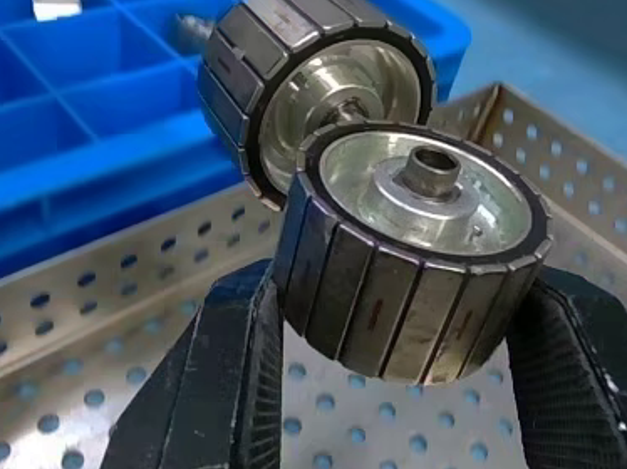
Q1. What width must the gripper clear to close on the metal roller located at (x=408, y=252)?
A1. Somewhere near 0.032 m.

Q2. How far does the metal roller located at (x=408, y=252) lie from the point of view of this shot?
A2. 0.077 m, roughly.

